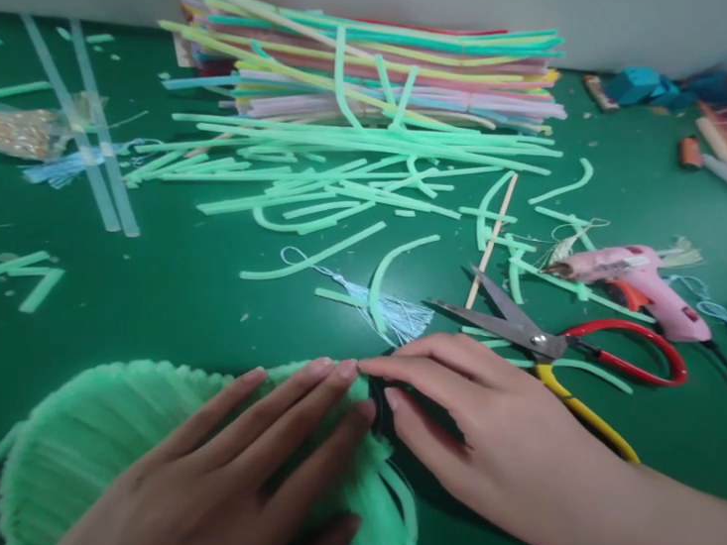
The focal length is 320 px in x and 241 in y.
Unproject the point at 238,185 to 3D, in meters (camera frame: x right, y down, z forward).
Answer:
(-0.094, -0.088, 0.240)

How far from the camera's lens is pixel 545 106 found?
28.6 centimetres

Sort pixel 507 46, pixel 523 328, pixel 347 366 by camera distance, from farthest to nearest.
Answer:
pixel 507 46 > pixel 523 328 > pixel 347 366

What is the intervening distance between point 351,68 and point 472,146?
137mm

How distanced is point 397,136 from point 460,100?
8.2 cm

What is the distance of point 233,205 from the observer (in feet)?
0.764

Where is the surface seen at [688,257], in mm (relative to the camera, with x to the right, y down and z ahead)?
(320, -20, 294)

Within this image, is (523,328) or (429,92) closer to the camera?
(523,328)

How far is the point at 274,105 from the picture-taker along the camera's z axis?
0.241m

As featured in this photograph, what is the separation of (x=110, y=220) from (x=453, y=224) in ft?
0.812

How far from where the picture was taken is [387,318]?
0.222 m

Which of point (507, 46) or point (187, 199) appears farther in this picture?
point (507, 46)

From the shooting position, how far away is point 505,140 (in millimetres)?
292

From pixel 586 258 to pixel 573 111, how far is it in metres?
0.284

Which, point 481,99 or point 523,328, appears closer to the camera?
point 523,328

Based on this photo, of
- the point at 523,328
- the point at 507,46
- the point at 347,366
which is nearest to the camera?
the point at 347,366

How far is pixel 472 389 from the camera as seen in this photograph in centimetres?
14.2

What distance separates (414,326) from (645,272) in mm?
204

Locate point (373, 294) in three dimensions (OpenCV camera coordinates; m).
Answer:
(0.007, 0.020, 0.223)

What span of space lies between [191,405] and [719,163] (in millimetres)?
634

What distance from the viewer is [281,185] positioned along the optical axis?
246mm

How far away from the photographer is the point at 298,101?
24.6 centimetres

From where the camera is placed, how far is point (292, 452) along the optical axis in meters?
0.166
